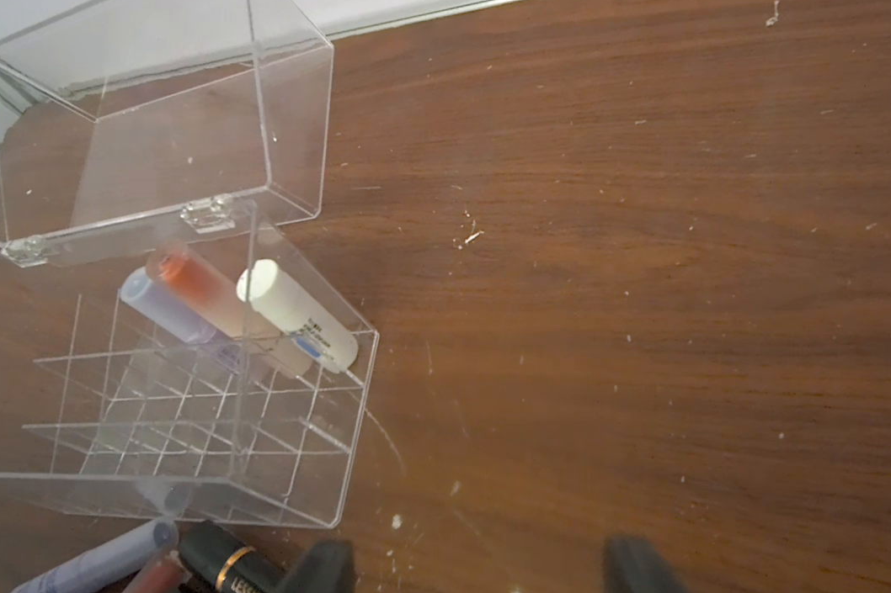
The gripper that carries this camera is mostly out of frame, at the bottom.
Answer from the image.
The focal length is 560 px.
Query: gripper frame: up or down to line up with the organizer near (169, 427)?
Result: down
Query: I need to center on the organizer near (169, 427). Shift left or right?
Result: left
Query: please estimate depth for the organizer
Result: roughly 0.315m
